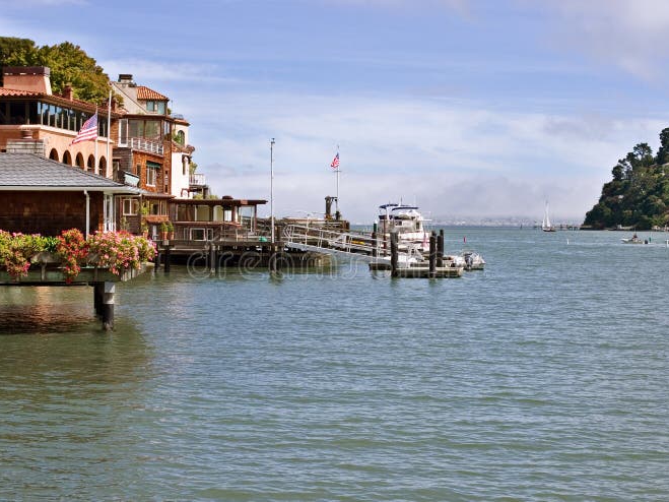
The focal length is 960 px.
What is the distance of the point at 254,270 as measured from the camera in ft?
253

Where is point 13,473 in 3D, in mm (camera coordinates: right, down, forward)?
(-6201, 4288, 18552)

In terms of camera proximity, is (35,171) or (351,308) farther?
(351,308)

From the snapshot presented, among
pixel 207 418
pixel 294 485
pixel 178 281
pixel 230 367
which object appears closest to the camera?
pixel 294 485

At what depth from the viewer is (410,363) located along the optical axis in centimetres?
3188

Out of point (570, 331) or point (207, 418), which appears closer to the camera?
point (207, 418)

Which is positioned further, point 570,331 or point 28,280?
point 570,331

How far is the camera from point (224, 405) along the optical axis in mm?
24423

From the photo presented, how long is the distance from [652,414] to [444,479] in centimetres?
824

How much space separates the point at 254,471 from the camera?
1896cm

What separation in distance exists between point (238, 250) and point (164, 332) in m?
40.7

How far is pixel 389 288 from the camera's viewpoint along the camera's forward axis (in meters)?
62.7

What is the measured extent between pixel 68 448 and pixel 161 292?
119 ft

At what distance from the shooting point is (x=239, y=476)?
18.7m

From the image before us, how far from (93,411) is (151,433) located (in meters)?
2.63

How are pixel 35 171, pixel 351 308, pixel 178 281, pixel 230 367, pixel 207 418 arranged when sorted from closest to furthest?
pixel 207 418 < pixel 230 367 < pixel 35 171 < pixel 351 308 < pixel 178 281

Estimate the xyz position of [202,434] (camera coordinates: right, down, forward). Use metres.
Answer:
(-2.97, 4.13, 21.58)

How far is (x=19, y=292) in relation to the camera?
5132 centimetres

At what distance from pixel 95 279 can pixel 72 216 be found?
9.74 feet

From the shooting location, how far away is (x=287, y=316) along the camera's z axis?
4545 cm

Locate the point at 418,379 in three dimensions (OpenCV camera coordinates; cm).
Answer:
(253, 385, 2869)

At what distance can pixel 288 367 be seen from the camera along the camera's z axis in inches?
1202

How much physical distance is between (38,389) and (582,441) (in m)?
14.3
